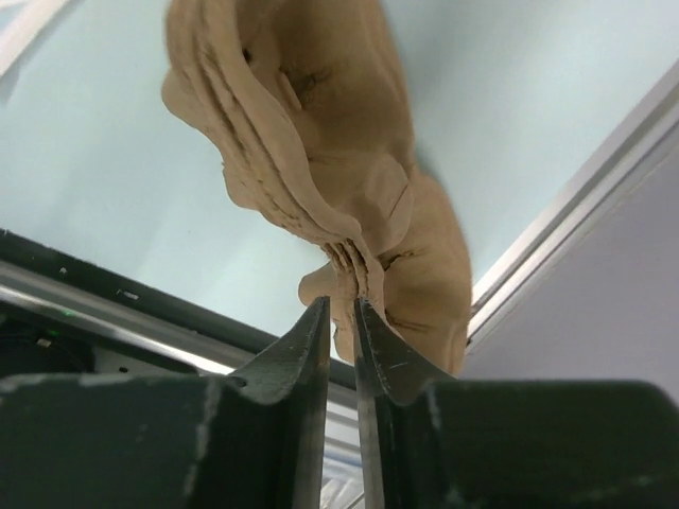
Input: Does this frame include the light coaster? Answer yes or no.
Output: No.
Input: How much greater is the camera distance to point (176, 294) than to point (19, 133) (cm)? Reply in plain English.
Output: by 5.7 cm
